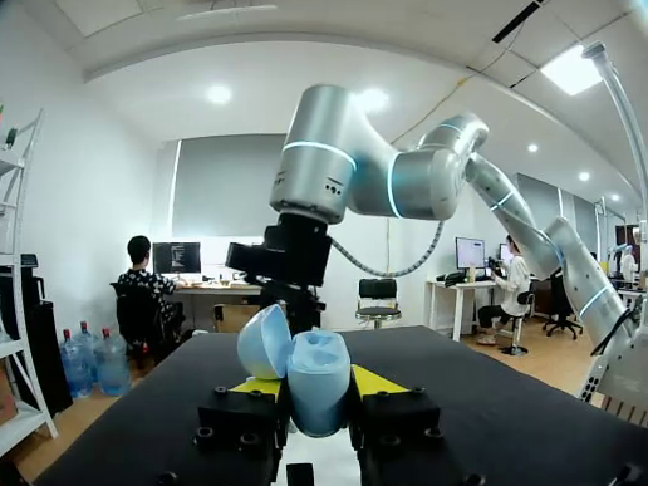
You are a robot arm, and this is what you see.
Of the point at [304, 175] and the case at [317, 387], the camera is closer to the case at [317, 387].
In the comparison between the point at [166, 269] and the point at [461, 392], the closer to the camera is the point at [461, 392].
Between the point at [408, 176] and the point at [276, 94], the one lying at greater depth is the point at [276, 94].
Relative to the camera, the point at [361, 386] sits at a depth of 9.1 cm.
The scene depth at the point at [146, 153] is 252.9 cm.
The point at [146, 153] and the case at [317, 387] sit about 343.1 cm from each other.
Going straight from the point at [361, 386] to the point at [166, 269] covers 287.2 cm.
